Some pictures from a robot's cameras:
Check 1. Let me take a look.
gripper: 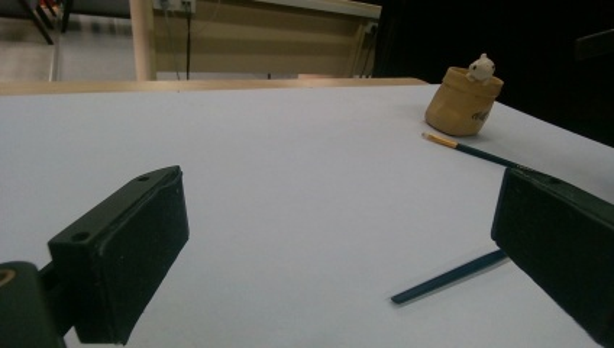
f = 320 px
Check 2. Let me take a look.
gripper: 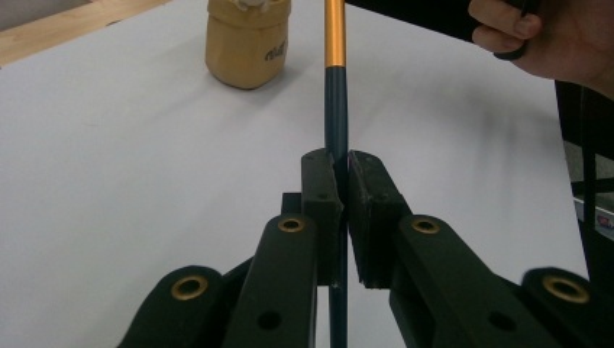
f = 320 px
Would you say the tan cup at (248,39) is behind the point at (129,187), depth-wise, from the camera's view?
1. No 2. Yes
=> 2.
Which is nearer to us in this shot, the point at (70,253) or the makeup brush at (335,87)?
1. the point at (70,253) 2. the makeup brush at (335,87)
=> 2.
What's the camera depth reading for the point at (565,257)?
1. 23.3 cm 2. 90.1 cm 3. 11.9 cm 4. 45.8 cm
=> 1.
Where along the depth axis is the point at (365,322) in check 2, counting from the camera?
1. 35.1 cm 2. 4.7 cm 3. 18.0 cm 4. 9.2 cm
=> 3.
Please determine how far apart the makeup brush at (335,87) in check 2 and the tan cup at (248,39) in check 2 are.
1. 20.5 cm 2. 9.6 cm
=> 1.
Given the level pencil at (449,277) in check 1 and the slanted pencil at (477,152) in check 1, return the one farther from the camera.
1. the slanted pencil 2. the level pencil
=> 1.
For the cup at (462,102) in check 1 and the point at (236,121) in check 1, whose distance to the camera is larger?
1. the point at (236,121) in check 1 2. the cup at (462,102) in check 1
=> 2.
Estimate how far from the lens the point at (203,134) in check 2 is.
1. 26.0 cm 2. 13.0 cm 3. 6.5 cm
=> 1.
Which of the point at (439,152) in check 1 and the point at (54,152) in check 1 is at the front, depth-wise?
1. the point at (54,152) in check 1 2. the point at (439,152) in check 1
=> 1.
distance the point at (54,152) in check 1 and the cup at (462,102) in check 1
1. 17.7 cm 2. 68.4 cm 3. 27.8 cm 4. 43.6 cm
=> 4.
